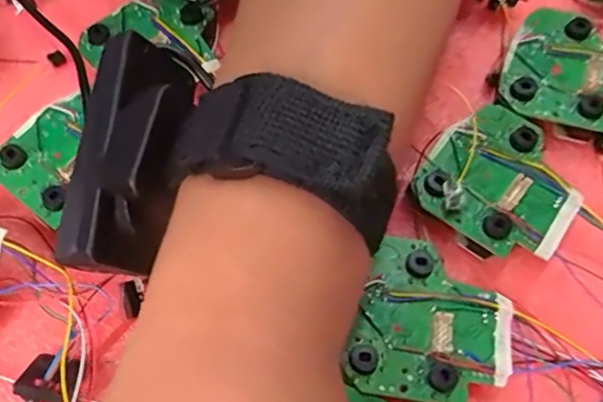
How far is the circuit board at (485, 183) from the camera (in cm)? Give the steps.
Edges: (438, 135), (563, 236)
Real size ≈ 5.8 cm
Size in pixels = √((563 - 438)² + (236 - 135)²) = 161 px
Focal length ≈ 560 px
Distance from the camera = focal length × real size / size in pixels = 560 × 5.8 / 161 = 20.2 cm
